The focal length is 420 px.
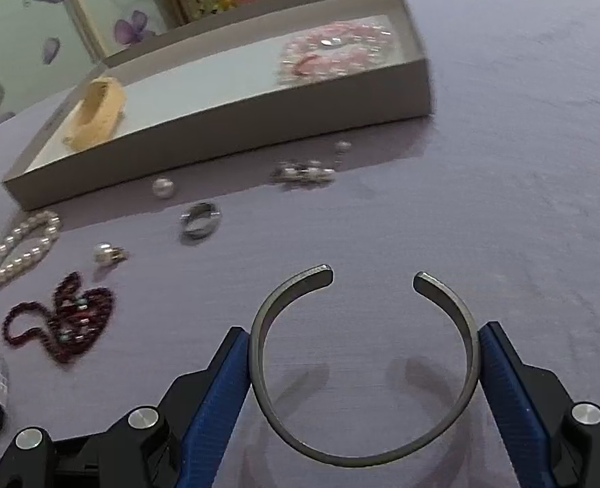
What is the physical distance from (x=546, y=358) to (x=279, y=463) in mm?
95

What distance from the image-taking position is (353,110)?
0.219 m

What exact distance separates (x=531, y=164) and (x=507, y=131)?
0.028 metres

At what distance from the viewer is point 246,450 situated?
13.2 centimetres

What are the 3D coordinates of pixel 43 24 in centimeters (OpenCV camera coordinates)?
(-95.9, -75.0, 116.0)

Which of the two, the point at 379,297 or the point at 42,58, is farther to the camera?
the point at 42,58

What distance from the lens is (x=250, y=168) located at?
23.6cm

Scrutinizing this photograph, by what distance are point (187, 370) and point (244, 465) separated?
0.156 feet

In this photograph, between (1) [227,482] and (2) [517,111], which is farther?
(2) [517,111]

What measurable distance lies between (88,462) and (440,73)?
270 mm

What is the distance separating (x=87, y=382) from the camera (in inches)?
6.77

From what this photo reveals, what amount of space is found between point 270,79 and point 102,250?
0.178 m

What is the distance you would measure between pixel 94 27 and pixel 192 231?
1.659 metres

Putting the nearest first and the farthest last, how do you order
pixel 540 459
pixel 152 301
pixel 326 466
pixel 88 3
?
pixel 540 459 → pixel 326 466 → pixel 152 301 → pixel 88 3

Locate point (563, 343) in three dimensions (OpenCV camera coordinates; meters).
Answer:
(0.087, 0.035, 0.119)

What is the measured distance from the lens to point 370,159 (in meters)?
0.209

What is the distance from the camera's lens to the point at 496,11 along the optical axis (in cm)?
29.3

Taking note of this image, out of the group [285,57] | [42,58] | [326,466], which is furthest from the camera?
[42,58]

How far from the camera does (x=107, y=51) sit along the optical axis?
1510mm

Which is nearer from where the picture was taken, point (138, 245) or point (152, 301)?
point (152, 301)

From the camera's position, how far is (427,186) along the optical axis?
0.185m

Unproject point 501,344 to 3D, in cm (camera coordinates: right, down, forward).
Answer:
(5.0, 2.6, 9.6)

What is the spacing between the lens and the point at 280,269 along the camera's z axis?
0.180 meters
